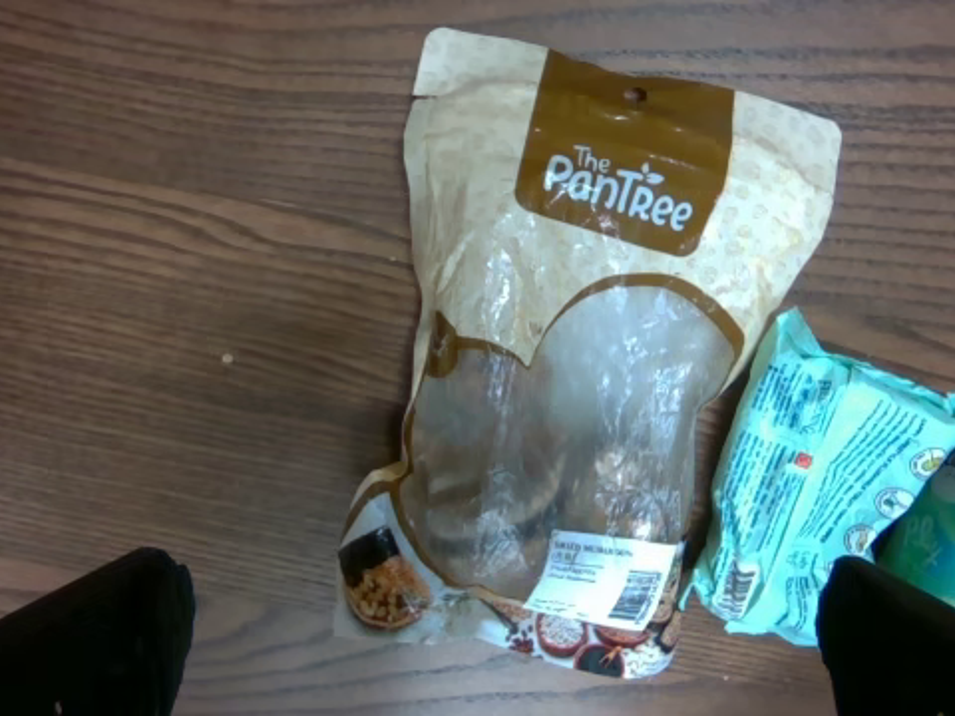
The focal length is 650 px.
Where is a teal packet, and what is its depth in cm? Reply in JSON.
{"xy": [844, 434], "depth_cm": 22.6}
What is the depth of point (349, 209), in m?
0.243
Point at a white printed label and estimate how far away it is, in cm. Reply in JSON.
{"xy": [601, 583], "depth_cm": 22.9}
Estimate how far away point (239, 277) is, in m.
0.247
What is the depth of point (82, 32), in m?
0.232
